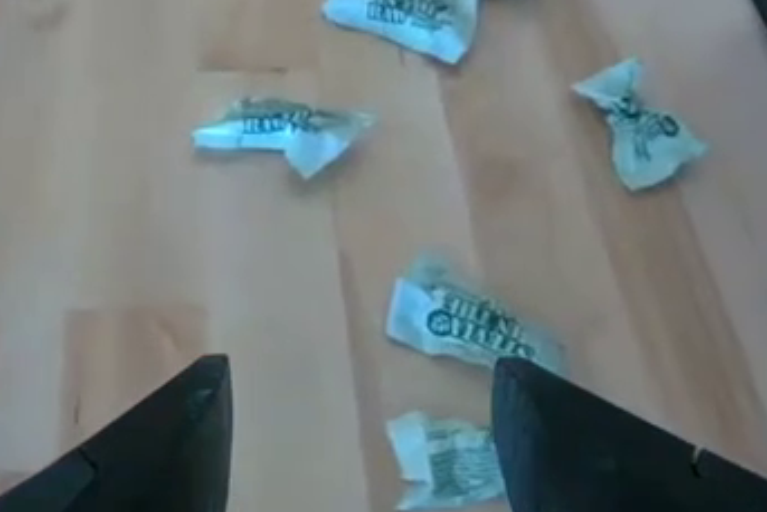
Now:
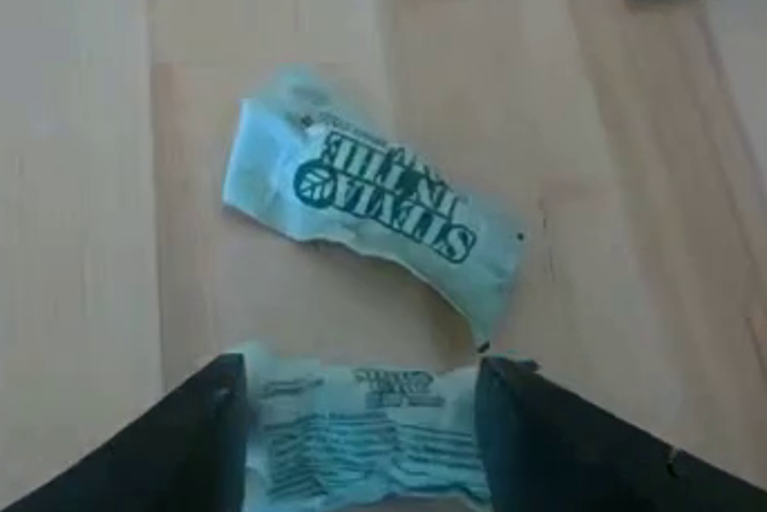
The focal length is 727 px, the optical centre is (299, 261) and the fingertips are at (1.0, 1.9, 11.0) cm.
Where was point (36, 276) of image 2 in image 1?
[287, 383]
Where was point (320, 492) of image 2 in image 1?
[461, 493]
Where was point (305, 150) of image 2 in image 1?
[433, 304]
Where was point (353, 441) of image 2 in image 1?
[477, 463]
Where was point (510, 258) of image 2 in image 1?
[557, 362]
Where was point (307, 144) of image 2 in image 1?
[434, 300]
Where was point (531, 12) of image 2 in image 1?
[564, 205]
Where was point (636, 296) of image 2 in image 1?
[639, 381]
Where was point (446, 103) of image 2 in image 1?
[514, 270]
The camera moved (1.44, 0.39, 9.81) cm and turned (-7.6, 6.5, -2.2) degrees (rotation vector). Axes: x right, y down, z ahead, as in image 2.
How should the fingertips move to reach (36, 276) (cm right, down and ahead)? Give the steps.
In image 1: (287, 383)
Lens distortion: small
With the camera's turn undone = (287, 383) rotated by (7.6, -6.5, 2.2) degrees = (202, 284)
Disparity in x = 202 - 36 = 166 px
Pixels from centre = 202 - 299 = -97 px
Depth = (focal length × move right - pixels from centre × move ahead) / disparity = (727 × 1.44 - (-97) × 9.81) / 166 = (1046.88 - (-951.57)) / 166 = 1998.45 / 166 = 12.0 cm
Right of the camera = (x - centre x) × depth / focal length = (36 - 299) × 12.0 / 727 = -4.3 cm
Down from the camera = (y - centre y) × depth / focal length = (276 - 261) × 12.0 / 727 = 0.2 cm
Offset = (right, down, depth) - fingertips = (-4.3, 0.2, 12.0) - (1.0, 1.9, 11.0) = (-5.3, -1.7, 1.0) cm
If I closed now, would that point be between the fingertips? no
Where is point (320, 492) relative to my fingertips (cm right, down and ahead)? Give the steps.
In image 1: (461, 493)
Lens distortion: small
With the camera's turn undone = (461, 493) rotated by (7.6, -6.5, 2.2) degrees = (366, 391)
Disparity in y = 391 - 492 = -101 px
Pixels from centre = 391 - 261 = 130 px
Depth = (focal length × move down - pixels from centre × move ahead) / disparity = (727 × 0.39 - 130 × 9.81) / (-101) = (283.53 - 1275.3) / (-101) = -991.77 / (-101) = 9.8 cm
Right of the camera = (x - centre x) × depth / focal length = (320 - 299) × 9.8 / 727 = 0.3 cm
Down from the camera = (y - centre y) × depth / focal length = (492 - 261) × 9.8 / 727 = 3.1 cm
Offset = (right, down, depth) - fingertips = (0.3, 3.1, 9.8) - (1.0, 1.9, 11.0) = (-0.7, 1.2, -1.2) cm
If I closed now, would that point be between the fingertips? yes
